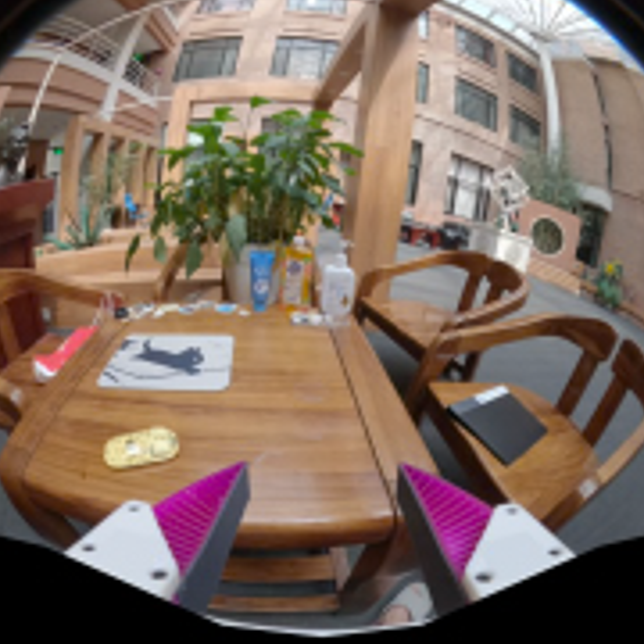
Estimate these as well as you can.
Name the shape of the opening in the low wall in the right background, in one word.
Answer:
Round
Please tell me the depth of pixel (542, 248) as seen from the camera. Answer in cm.
Answer:
666.6 cm
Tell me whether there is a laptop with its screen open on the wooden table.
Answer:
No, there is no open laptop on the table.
So how far away from us is pixel (177, 395) in this picture in cm?
Answer:
46.5 cm
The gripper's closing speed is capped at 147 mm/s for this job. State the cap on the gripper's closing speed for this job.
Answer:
The gripper's closing speed is capped at 147 mm/s.
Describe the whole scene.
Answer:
A wooden table with wooden chairs around it stands in a bright, multi-storey atrium. On the table are a light mat with a dark animal picture, a yellow case-like object, some bottles and a blue tube, with a leafy plant behind them. Two gripper fingers with magenta pads reach in from the bottom of the view.
